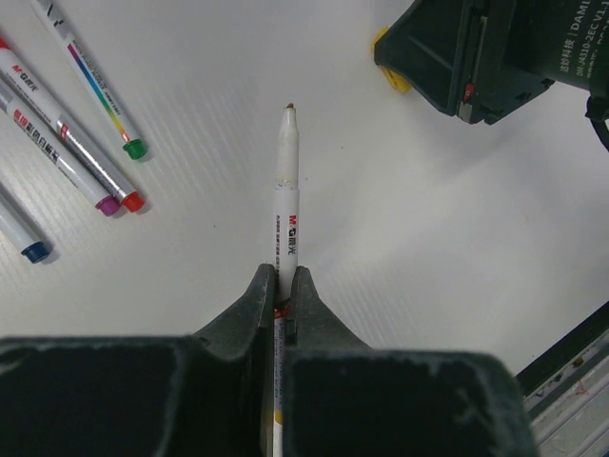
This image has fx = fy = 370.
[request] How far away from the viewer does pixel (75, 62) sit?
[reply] about 19.1 centimetres
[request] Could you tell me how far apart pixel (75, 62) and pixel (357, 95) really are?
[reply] about 16.0 centimetres
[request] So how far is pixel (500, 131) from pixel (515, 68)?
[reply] about 12.5 centimetres
